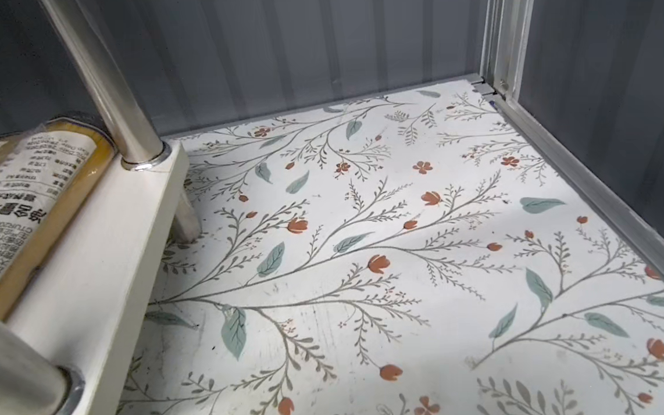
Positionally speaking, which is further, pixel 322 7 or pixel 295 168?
pixel 322 7

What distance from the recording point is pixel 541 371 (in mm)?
190

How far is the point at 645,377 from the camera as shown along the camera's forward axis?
17.7 cm

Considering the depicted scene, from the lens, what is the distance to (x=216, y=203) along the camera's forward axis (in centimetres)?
34.1

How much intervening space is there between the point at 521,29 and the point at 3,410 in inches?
19.41

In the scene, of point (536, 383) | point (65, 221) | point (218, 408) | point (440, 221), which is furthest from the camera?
point (440, 221)

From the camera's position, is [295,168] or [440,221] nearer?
[440,221]

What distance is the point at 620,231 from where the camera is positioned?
0.820ft

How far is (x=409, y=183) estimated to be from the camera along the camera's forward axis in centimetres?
32.1

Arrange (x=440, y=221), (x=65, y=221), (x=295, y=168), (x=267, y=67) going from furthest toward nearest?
(x=267, y=67) → (x=295, y=168) → (x=440, y=221) → (x=65, y=221)

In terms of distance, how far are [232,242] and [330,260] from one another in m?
0.079

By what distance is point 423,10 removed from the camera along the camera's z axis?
0.437 metres

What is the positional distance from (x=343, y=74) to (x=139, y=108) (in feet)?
0.857

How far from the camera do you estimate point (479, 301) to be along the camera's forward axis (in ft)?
0.744

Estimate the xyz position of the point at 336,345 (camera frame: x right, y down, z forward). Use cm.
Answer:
(0.3, 7.5, 22.4)

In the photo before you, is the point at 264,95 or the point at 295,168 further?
the point at 264,95

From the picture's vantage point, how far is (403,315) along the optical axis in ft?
0.753

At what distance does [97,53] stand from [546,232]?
0.291 meters

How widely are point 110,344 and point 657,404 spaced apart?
250 mm

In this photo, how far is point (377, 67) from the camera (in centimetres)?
46.8

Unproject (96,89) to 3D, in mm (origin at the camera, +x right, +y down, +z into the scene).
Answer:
(-129, -60, 241)

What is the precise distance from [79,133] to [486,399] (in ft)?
0.908

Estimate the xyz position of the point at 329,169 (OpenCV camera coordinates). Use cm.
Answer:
(-0.1, -3.1, 35.2)
